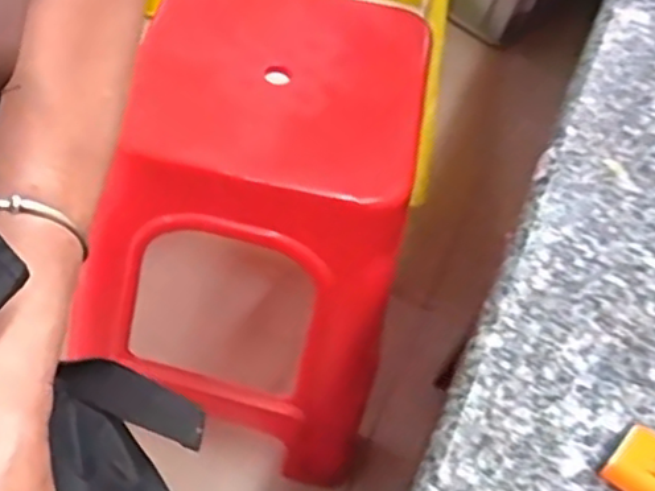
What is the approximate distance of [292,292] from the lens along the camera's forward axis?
3.633 ft

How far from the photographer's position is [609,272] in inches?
14.75

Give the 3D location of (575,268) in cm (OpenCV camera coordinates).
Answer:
(9.6, 1.0, 37.3)

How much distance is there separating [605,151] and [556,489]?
17.0cm

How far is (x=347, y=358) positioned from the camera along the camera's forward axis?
2.829 feet

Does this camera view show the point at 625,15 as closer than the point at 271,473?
Yes

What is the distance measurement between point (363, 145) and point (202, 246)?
0.45m

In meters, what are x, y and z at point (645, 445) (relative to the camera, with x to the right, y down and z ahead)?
(0.103, 0.069, 0.316)

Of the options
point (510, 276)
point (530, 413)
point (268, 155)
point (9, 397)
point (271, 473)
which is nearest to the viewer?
point (9, 397)

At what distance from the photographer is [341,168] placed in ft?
2.35

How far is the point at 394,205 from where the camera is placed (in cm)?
70.9

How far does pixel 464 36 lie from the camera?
62.44 inches

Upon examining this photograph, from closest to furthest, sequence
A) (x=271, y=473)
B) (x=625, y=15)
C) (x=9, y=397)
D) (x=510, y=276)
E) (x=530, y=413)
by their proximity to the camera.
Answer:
(x=9, y=397) → (x=530, y=413) → (x=510, y=276) → (x=625, y=15) → (x=271, y=473)

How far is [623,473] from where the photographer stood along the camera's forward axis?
311mm

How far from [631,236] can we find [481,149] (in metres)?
1.22

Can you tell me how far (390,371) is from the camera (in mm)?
1164

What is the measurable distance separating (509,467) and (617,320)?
84mm

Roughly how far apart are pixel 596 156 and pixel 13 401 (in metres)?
0.29

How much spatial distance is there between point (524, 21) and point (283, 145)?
973 mm

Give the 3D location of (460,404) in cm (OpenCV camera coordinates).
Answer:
(4.5, 6.0, 32.6)

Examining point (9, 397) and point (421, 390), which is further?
point (421, 390)

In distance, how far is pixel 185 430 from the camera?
412 millimetres
